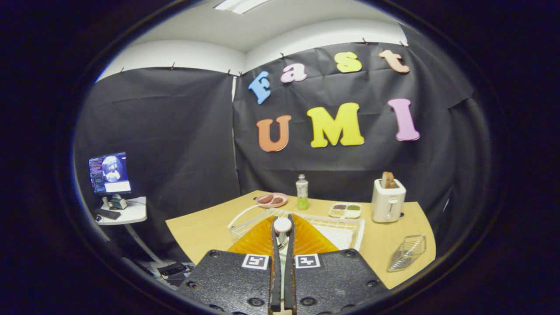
What's the z-distance of the small divided tray near (x=345, y=210) from the camera? Measure in centimetres. Just the number. 60.2
From the camera's point of view, how much farther is the green bottle near (x=302, y=192) than the wooden table near (x=201, y=232)? Measure in centimetres. Just the number. 25.1
dist the white spoon near (x=282, y=225) to the green bottle near (x=302, y=192)? Measure in centimetres. Just the number. 58.4
how far between the orange ribbed plate near (x=256, y=239) and pixel (x=203, y=183)
Measure in centimetres. Just the number. 97.5
How far into the scene is the orange ribbed plate near (x=256, y=239), counting from the camera? Measure in centimetres. Just the number. 8.8
I'd like to know which is nearer the camera: the white spoon near (x=282, y=225) or pixel (x=291, y=134). white spoon near (x=282, y=225)
